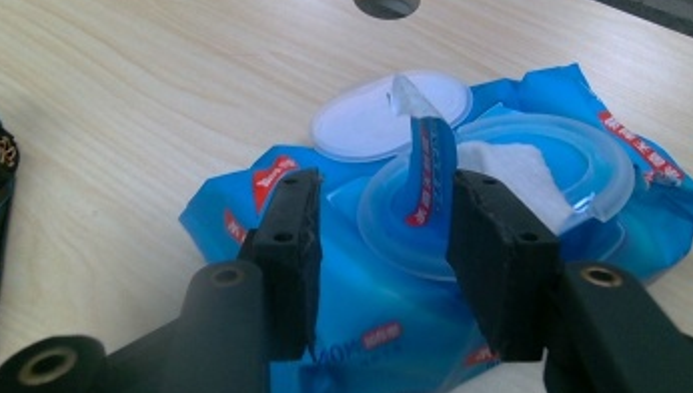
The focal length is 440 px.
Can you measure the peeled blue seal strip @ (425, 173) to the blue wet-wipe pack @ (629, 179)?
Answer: I'd say 7.1 cm.
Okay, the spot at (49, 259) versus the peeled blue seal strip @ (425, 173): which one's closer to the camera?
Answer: The nearer one is the peeled blue seal strip @ (425, 173).
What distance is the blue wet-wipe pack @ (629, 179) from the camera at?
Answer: I'd say 14.7 cm.
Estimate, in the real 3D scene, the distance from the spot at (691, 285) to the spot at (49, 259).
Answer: About 32.2 cm, straight-line.
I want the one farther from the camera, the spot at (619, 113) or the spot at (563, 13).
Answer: Probably the spot at (563, 13).
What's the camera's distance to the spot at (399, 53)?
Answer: It's 28.6 cm away.
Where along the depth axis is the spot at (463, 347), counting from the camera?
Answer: Looks like 13.6 cm.
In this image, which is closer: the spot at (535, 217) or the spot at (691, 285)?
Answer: That would be the spot at (535, 217).
